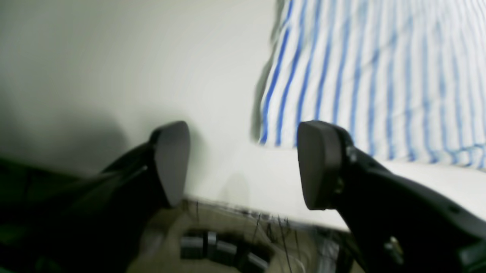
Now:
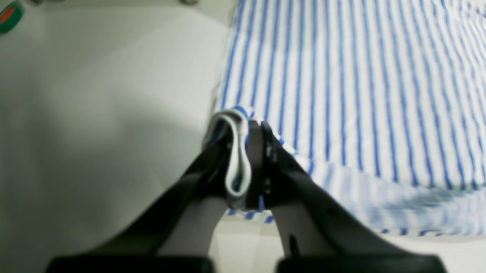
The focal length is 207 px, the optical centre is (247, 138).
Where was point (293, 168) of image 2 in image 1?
on the gripper
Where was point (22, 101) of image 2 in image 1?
out of view
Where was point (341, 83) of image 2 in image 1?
out of view
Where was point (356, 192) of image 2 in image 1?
[417, 31]
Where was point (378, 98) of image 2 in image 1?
out of view
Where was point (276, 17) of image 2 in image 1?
out of view
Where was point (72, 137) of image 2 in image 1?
out of view
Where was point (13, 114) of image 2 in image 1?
out of view
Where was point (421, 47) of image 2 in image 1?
out of view
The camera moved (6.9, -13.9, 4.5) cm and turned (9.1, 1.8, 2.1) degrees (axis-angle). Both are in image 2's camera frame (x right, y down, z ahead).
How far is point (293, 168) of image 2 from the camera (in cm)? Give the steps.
In image 1: it moves with the camera, so can't triangulate
Depth ~ 8.3 cm
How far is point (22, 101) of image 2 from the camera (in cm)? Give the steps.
In image 1: out of view, so can't triangulate
Depth ~ 23.8 cm
